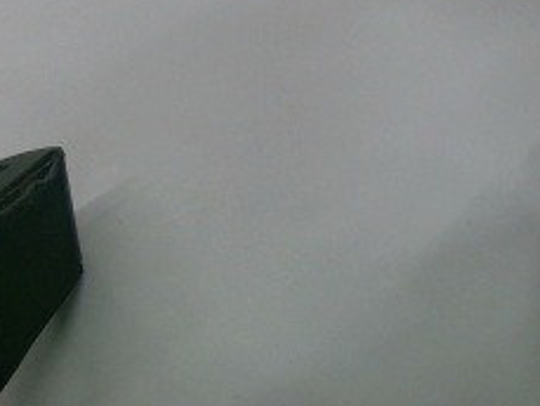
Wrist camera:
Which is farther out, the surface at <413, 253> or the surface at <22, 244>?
surface at <413, 253>
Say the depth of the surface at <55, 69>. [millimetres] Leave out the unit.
114
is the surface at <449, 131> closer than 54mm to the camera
No
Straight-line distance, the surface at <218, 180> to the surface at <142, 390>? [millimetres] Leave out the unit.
41
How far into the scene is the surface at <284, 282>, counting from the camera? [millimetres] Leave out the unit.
96
